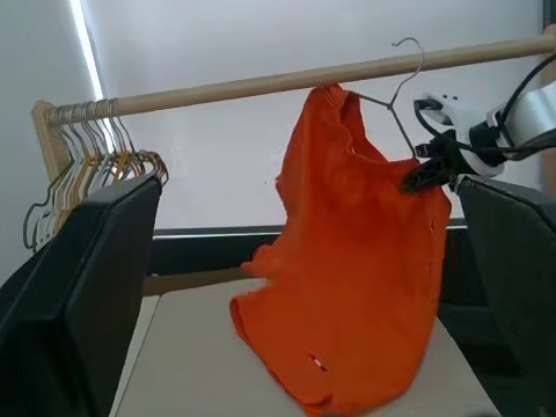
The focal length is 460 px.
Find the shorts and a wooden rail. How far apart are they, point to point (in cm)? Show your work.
Shorts: pixel (346, 258), depth ≈ 61.1 cm
Wooden rail: pixel (243, 94), depth ≈ 67.9 cm
Gap in the image plane ≈ 27.0 cm
Depth gap = 67.9 − 61.1 = 6.8 cm
Total distance = √(gap in the image plane² + depth gap²) = √(27.0² + 6.8²) = 27.8 cm
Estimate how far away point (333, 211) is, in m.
0.611
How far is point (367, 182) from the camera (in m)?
0.579
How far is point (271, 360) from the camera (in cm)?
53.3
